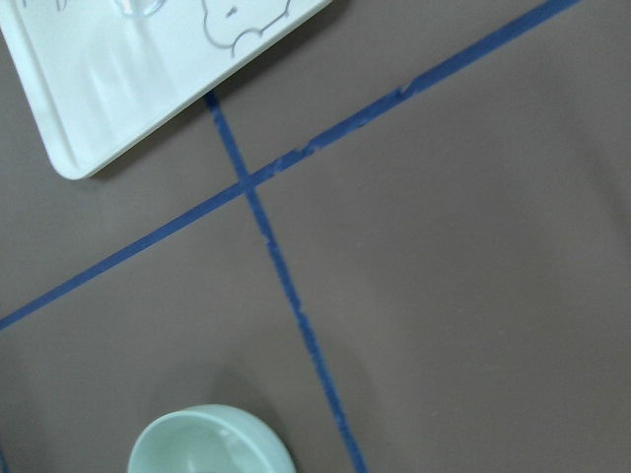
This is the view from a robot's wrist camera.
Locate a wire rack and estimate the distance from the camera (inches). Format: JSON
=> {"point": null, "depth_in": null}
Compute the depth of pixel (86, 238) in camera coordinates. Use inches. Format: JSON
=> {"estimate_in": 16.4}
Does the bowl sit beyond the 30 inches mark from the camera? Format: JSON
=> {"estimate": false}
For the log: distance between pixel (414, 224) and pixel (205, 309) in inches? Format: JSON
=> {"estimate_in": 7.2}
